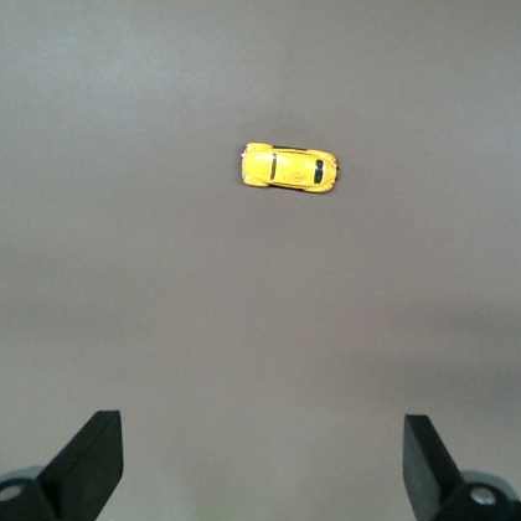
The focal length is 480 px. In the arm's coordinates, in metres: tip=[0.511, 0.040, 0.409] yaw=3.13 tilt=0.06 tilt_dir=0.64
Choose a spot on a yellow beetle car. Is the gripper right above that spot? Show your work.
Yellow beetle car: pixel (308, 170)
Going straight down, the gripper lands at: (301, 248)
Offset right in the picture ≈ 0.009 m
Offset up in the picture ≈ 0.090 m
Picture right, in the arm's axes = (cos(yaw), sin(yaw)) = (cos(3.13), sin(3.13)) = (-1.000, 0.012)
Picture up, in the arm's axes = (-sin(yaw), cos(yaw)) = (-0.012, -1.000)
Move = offset right × picture right + offset up × picture up = 0.009 × (-1.000, 0.012) + 0.090 × (-0.012, -1.000) = (-0.010, -0.090) m
Goal = tip + move = (0.511, 0.040) + (-0.010, -0.090) = (0.501, -0.050) m
Distance to move = √((-0.010)² + (-0.090)²) = 0.091 m
Lined up (within 0.02 m)? 0.091 ≥ 0.02, so no
